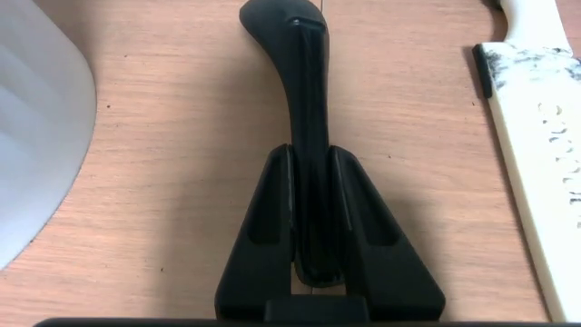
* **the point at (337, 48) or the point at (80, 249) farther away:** point at (337, 48)
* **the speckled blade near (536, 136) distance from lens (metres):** 0.129
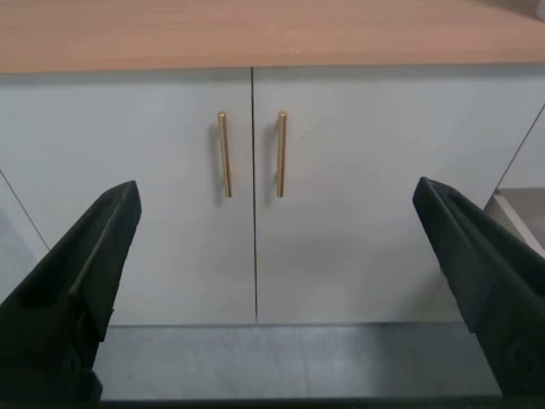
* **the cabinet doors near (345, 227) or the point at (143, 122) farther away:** cabinet doors near (345, 227)
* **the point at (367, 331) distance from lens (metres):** 1.002
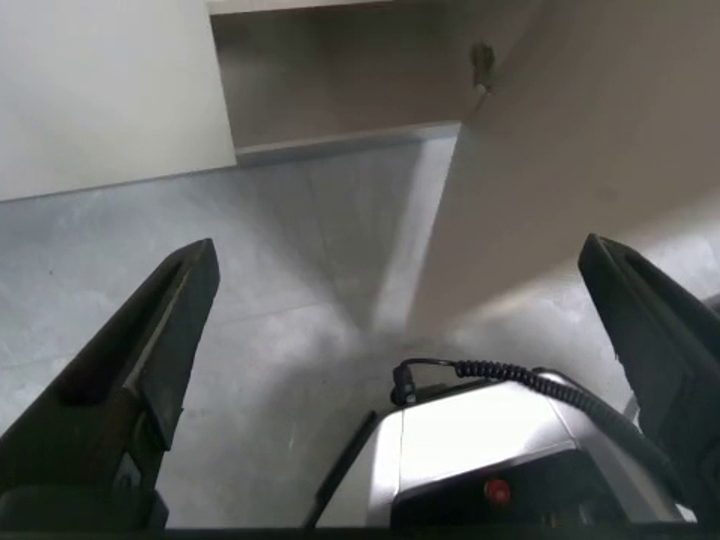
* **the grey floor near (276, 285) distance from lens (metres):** 0.776
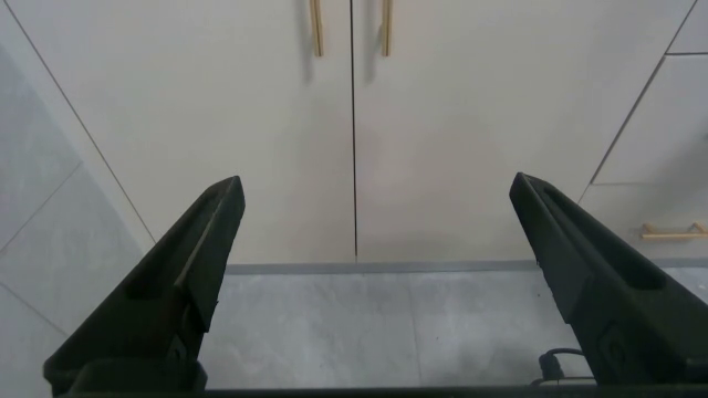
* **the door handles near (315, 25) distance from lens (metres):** 0.401
